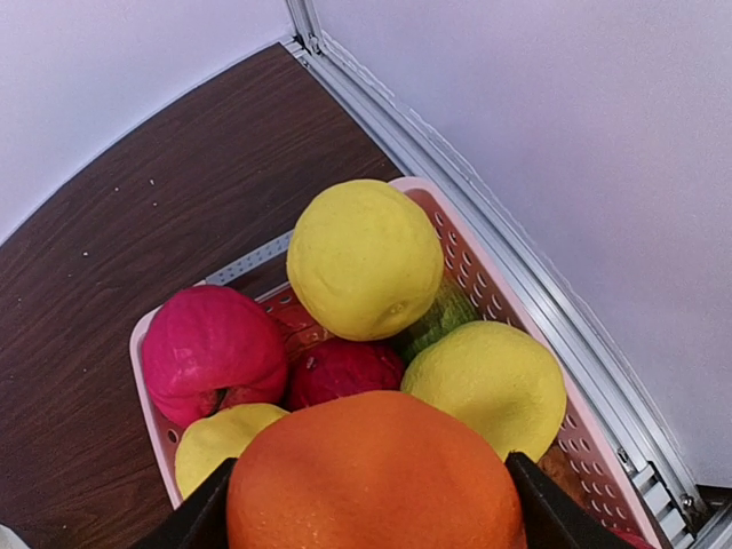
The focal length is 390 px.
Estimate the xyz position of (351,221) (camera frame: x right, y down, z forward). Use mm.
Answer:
(-8, -21, 162)

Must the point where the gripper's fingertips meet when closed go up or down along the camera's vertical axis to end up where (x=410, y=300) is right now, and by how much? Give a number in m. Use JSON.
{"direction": "up", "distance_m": 0.042}

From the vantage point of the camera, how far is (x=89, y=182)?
40.4 centimetres

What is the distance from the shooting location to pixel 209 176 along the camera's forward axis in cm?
36.1

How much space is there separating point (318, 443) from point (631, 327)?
0.260 meters

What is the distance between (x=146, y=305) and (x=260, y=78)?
29.5cm

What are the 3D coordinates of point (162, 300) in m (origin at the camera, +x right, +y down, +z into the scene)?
(-0.186, 0.025, 0.311)

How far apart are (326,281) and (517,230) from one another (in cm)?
21.6

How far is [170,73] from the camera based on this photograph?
1.402 feet

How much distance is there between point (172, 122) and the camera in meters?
0.415

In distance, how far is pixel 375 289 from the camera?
160 millimetres

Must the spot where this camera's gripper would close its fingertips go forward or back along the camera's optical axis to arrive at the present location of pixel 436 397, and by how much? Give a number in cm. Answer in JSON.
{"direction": "forward", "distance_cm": 4.8}

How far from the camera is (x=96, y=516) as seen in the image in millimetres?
236

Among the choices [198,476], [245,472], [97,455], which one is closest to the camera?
[245,472]

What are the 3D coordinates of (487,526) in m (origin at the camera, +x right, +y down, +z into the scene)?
(0.022, 0.049, 0.062)

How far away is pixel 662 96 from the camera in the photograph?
0.128 m

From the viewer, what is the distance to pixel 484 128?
0.941ft

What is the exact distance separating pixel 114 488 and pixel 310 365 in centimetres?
24.4

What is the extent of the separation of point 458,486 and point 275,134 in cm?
37.2

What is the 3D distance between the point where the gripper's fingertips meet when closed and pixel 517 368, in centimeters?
7.3

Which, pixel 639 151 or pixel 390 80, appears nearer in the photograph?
pixel 639 151

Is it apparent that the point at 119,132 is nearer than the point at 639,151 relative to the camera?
No

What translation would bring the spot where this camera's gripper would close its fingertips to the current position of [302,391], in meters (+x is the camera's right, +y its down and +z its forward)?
(-0.035, 0.003, 0.087)

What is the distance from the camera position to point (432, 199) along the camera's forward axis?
0.213 meters

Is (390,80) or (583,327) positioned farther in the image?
(390,80)

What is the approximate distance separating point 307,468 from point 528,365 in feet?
0.340

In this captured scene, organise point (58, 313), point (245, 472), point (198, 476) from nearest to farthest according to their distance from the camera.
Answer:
1. point (245, 472)
2. point (198, 476)
3. point (58, 313)
